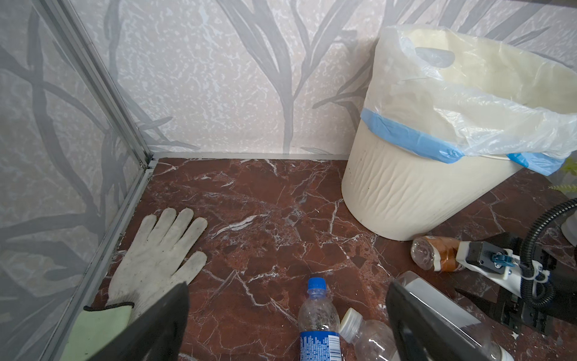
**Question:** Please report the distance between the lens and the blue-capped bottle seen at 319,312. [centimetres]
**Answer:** 29.3 cm

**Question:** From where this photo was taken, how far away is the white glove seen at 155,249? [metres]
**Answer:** 0.374 m

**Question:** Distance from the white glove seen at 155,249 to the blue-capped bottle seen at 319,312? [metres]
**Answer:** 0.306 m

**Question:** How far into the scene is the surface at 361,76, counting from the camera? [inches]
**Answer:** 18.1 in

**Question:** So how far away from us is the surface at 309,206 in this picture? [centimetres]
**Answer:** 47.1 cm

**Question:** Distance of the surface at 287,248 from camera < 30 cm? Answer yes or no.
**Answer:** No

